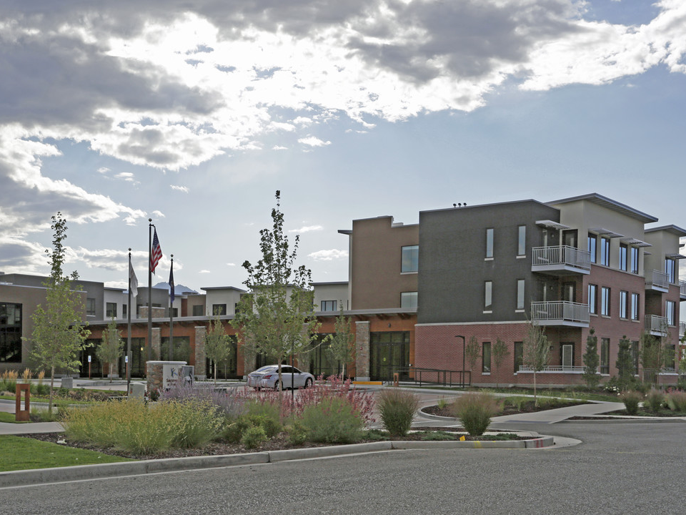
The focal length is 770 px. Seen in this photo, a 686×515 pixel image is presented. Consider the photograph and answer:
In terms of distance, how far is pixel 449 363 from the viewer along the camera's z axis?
48.8 m

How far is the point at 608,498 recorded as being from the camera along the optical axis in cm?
979

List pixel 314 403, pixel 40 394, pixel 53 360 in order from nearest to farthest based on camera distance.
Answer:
pixel 314 403
pixel 53 360
pixel 40 394

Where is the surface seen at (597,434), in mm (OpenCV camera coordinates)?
(6762, 4709, 20377)

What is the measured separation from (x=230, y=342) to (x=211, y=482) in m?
45.6

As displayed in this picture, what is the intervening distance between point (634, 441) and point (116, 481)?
12.5 m

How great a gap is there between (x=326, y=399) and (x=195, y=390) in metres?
2.70

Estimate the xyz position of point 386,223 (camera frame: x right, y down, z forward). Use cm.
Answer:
(321, -251, 5705)

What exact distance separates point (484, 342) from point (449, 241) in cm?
705

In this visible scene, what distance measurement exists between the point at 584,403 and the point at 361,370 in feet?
72.6

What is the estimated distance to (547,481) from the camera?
11.2 m

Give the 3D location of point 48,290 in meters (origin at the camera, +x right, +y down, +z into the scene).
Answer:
(-9.65, 1.07, 25.41)

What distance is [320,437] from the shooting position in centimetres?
1546

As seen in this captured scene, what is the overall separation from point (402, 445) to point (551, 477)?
4698 mm

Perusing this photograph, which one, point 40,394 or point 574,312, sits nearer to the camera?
point 40,394

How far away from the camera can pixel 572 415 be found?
26.6m

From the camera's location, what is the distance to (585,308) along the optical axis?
150ft

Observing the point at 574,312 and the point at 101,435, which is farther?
the point at 574,312

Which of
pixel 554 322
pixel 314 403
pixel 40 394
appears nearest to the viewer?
pixel 314 403

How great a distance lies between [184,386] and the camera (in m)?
15.5

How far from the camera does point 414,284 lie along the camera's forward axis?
181ft

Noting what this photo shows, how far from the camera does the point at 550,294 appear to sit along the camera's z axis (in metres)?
47.0

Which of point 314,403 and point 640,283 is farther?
point 640,283
